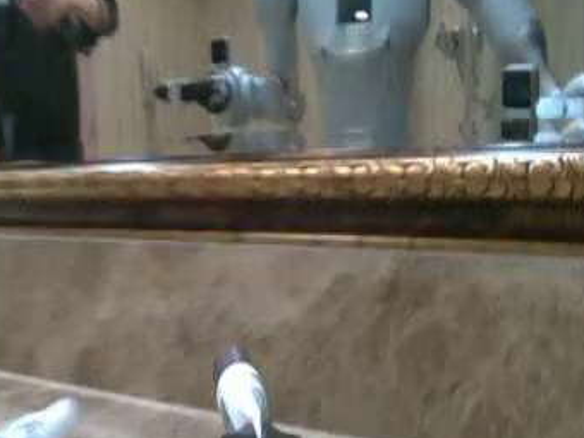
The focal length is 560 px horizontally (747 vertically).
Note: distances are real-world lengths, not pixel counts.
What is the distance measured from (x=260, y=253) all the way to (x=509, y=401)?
20.8cm

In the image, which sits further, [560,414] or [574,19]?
[574,19]

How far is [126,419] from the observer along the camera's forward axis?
0.504 m

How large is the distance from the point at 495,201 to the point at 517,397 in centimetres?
10.8

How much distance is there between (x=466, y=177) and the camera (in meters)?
0.399

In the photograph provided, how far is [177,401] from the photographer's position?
0.520 m

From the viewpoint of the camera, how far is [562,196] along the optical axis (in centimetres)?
39.0

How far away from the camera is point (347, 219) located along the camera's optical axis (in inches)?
17.53

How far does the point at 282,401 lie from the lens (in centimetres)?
48.0

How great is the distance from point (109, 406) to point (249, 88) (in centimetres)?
82.0

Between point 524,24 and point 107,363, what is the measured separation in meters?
0.959

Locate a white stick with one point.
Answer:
(243, 397)

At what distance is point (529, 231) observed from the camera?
0.403m

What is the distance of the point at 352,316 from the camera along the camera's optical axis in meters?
0.453

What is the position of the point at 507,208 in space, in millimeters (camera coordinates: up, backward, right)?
(4, -403, 146)

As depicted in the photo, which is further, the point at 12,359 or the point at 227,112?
the point at 227,112

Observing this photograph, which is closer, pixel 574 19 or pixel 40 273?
pixel 40 273

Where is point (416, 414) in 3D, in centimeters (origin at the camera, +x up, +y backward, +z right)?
(-11.5, -44.3, 9.6)
